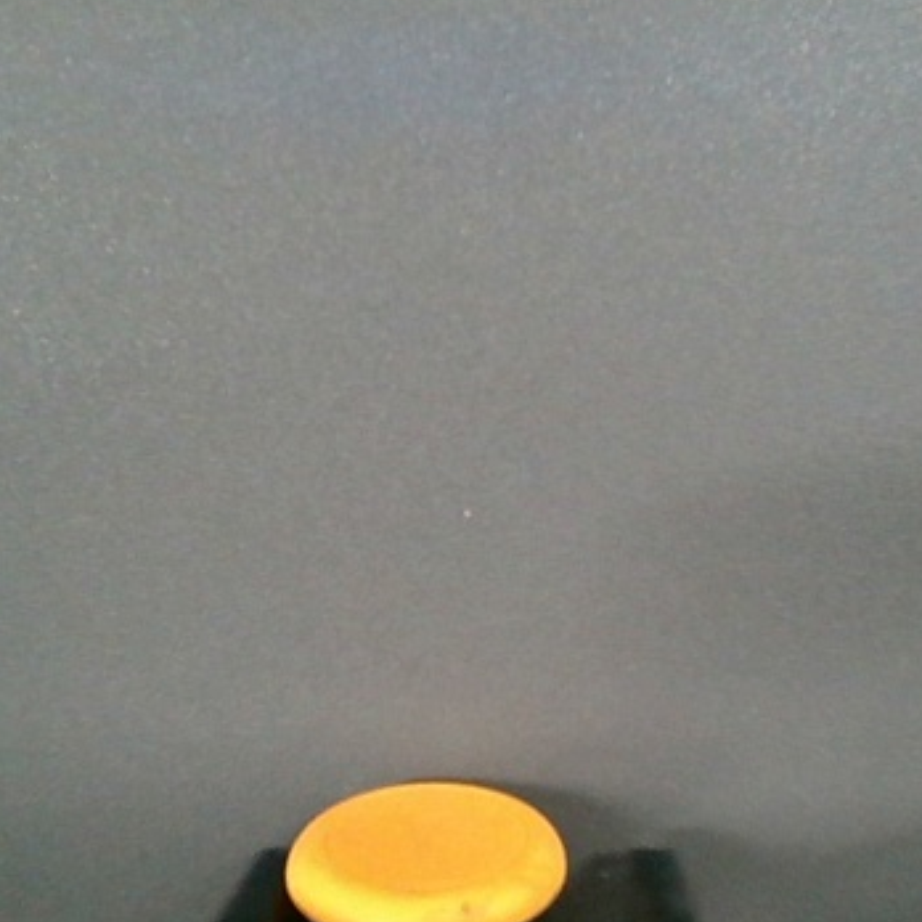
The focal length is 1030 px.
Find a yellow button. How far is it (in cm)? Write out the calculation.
Position in the image: (427, 867)
Edges: (292, 893), (559, 840)
Size in pixels = sqrt((559 - 292)^2 + (893 - 840)^2) = 272 px
Actual size: about 3.7 cm
Depth = focal length * actual size / size in pixels = 1030 * 3.7 / 272 = 14.0 cm
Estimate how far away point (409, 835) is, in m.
0.144
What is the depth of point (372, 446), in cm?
15.7
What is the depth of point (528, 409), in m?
0.156
